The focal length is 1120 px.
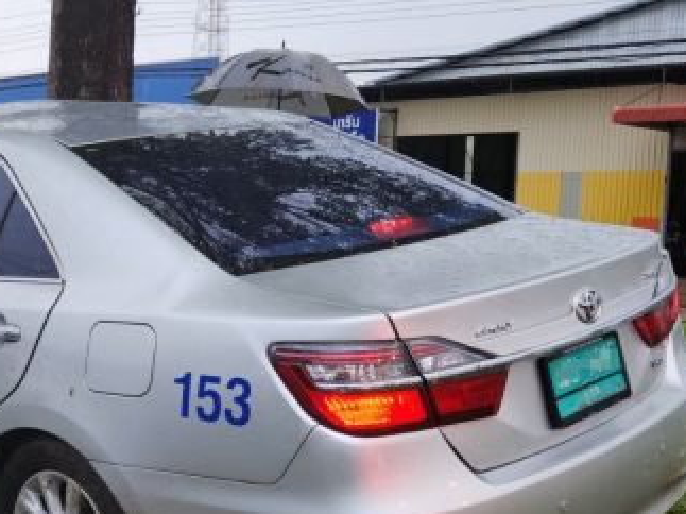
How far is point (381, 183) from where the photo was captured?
136 inches

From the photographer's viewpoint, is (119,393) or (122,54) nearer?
(119,393)

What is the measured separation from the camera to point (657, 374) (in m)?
3.11

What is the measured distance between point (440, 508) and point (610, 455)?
568 millimetres

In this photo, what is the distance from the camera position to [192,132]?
3494mm

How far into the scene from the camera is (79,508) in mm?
2829

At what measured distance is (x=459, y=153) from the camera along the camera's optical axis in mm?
24545

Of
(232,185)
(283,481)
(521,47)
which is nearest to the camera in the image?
(283,481)

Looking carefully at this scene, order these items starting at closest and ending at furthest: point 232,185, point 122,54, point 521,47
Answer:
1. point 232,185
2. point 122,54
3. point 521,47

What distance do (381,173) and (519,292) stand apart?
1047 mm

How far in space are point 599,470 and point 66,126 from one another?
1840 mm

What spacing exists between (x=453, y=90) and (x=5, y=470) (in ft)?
72.1

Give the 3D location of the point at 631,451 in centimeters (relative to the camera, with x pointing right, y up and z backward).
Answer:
(69, -47, -283)

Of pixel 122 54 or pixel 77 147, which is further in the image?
pixel 122 54

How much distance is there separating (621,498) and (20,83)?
26491 millimetres

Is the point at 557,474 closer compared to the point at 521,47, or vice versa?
the point at 557,474

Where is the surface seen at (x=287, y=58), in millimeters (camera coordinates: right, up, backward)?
(-591, 2068, -11864)

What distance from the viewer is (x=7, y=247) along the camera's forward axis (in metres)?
3.12

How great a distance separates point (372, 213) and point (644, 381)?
2.73ft

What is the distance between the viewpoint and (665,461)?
3.00 meters

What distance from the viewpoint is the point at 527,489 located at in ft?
8.26

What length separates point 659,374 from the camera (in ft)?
10.2

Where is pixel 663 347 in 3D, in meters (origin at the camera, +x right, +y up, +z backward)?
(0.85, -0.25, -3.18)
